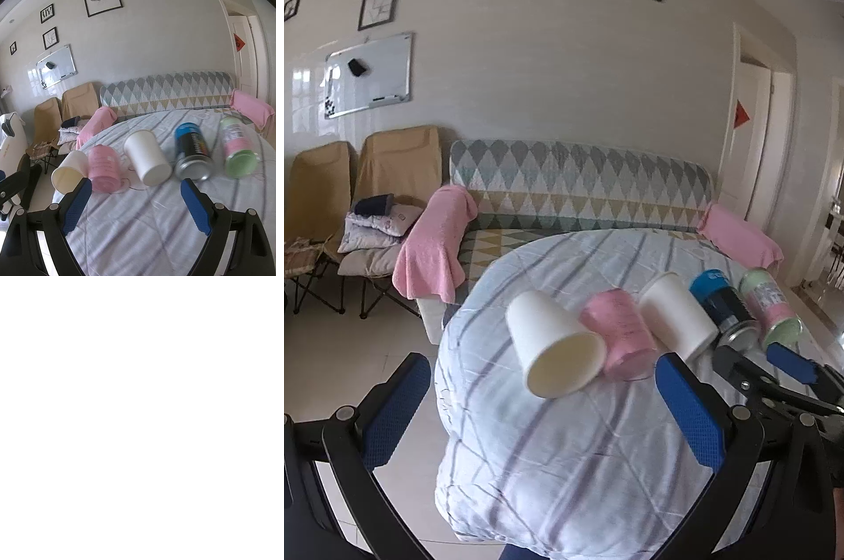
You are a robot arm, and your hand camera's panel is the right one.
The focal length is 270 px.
Query: Calculate the distance from the diamond-patterned sofa located at (583,184) to the whiteboard located at (371,74).
A. 135.1 cm
B. 192.4 cm
C. 273.8 cm
Result: A. 135.1 cm
Query: is the white paper cup located at (552,343) over 2 cm wide
A. Yes
B. No
Result: A. Yes
Query: Give an estimate of the overall length of the white paper cup located at (552,343).
A. 5.4 cm
B. 9.3 cm
Result: B. 9.3 cm
Query: distance the pink cup located at (618,334) and the white paper cup located at (552,343)
A. 6.6 cm
B. 20.6 cm
C. 11.7 cm
Result: A. 6.6 cm
Query: how far away is the white paper cup located at (552,343) from the camera in this shot
A. 18.9 cm
B. 12.2 cm
Result: A. 18.9 cm
